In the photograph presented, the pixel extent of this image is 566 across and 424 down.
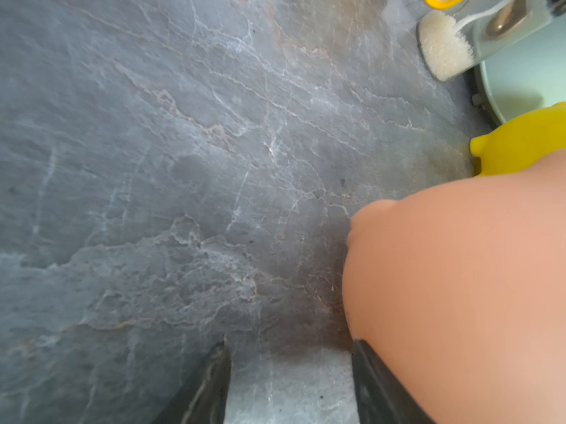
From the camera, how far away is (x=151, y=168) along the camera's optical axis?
0.310ft

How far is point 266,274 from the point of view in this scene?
0.114 metres

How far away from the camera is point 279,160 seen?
12.7 cm

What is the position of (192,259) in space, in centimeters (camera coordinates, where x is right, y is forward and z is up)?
(-3.7, 9.8, -1.8)

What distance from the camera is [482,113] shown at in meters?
0.316

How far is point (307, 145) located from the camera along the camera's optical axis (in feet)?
0.457

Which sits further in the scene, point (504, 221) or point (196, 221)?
point (196, 221)

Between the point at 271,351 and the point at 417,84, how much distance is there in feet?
0.811

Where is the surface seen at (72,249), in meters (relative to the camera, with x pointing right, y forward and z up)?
(-0.068, 0.079, -0.011)

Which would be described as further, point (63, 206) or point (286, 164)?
point (286, 164)

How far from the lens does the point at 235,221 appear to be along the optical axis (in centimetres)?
11.0

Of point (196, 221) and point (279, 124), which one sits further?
point (279, 124)

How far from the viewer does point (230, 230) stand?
108 millimetres

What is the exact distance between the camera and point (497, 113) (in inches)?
11.21

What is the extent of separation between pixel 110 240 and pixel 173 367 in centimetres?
4.9

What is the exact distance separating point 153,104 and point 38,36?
36 mm

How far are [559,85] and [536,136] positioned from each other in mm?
80

